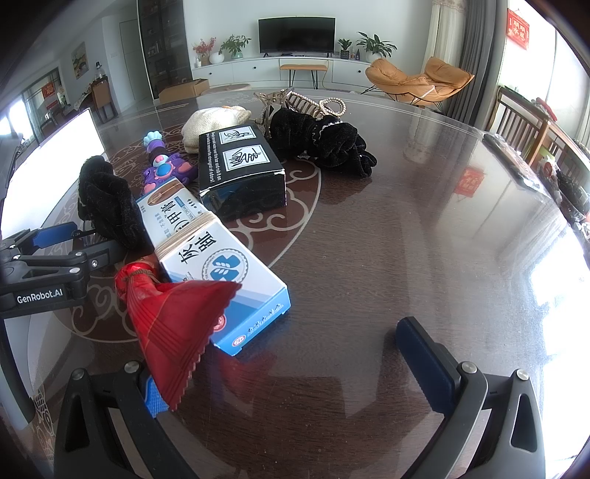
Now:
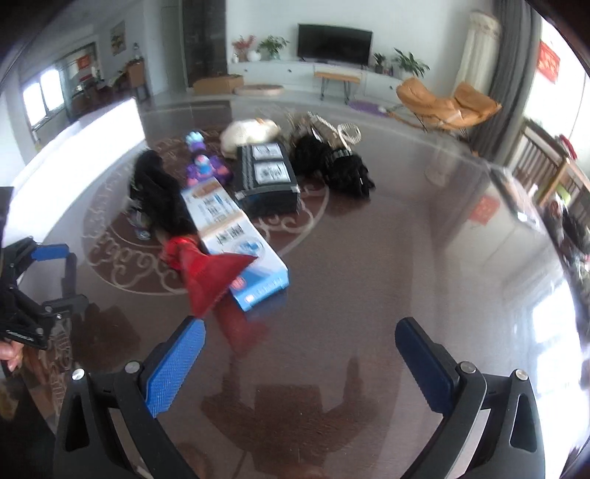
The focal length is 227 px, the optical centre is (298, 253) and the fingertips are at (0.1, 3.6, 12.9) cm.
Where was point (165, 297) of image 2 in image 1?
[129, 345]
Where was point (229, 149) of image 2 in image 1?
[192, 141]
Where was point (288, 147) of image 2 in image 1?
[262, 129]
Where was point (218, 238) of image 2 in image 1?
[181, 254]
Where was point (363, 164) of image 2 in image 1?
[358, 135]
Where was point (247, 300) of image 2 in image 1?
[236, 343]
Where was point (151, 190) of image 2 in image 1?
[97, 200]
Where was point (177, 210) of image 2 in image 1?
[129, 220]
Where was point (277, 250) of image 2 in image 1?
[265, 260]
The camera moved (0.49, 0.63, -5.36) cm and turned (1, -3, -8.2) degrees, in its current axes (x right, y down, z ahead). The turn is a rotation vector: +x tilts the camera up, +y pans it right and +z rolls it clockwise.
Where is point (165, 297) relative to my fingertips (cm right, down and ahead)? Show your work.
In image 1: (129, 345)
Lens distortion: too large to triangulate
Estimated depth ≈ 15.9 cm
Right of the camera ≈ -10.7 cm
Down from the camera ≈ 3.6 cm
Offset = (right, down, depth) - fingertips = (-10.7, 3.6, 15.9) - (0.1, 3.6, 12.9) = (-10.8, 0.0, 3.0) cm
Would the fingertips close on that exact spot? no
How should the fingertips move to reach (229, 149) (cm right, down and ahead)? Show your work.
In image 1: (192, 141)
Lens distortion: too large to triangulate
Estimated depth ≈ 25.6 cm
Right of the camera ≈ -8.7 cm
Down from the camera ≈ -13.2 cm
Offset = (right, down, depth) - fingertips = (-8.7, -13.2, 25.6) - (0.1, 3.6, 12.9) = (-8.8, -16.8, 12.7) cm
Would the fingertips close on that exact spot? no
